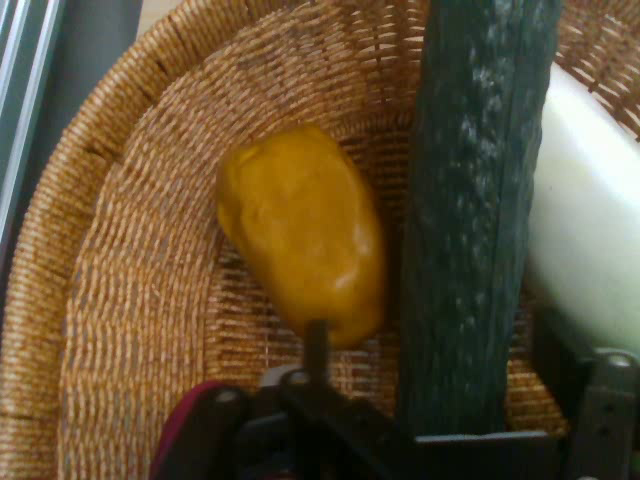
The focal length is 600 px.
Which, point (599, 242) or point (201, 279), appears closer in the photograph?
point (599, 242)

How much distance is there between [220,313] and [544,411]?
5.32 inches

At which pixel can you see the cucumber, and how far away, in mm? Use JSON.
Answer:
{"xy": [470, 200], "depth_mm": 182}

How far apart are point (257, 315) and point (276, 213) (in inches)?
2.40

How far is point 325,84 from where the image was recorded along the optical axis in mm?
249

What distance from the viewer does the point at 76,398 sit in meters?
0.221

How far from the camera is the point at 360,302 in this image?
210 millimetres

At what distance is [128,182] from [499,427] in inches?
6.35

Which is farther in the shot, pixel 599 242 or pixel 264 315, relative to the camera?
pixel 264 315

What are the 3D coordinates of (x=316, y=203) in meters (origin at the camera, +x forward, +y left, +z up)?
(0.216, 0.001, 0.013)

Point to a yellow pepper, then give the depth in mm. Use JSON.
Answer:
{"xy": [305, 230], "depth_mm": 214}

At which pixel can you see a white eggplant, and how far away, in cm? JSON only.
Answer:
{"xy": [590, 230], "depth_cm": 19.0}

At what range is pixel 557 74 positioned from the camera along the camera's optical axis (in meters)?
0.211

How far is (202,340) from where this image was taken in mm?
257

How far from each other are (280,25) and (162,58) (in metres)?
0.046

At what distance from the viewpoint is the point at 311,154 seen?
0.222m

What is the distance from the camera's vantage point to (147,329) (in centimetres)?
24.4

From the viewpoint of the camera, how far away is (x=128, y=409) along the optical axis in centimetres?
23.1

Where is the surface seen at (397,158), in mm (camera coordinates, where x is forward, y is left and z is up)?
(253, -32, 34)
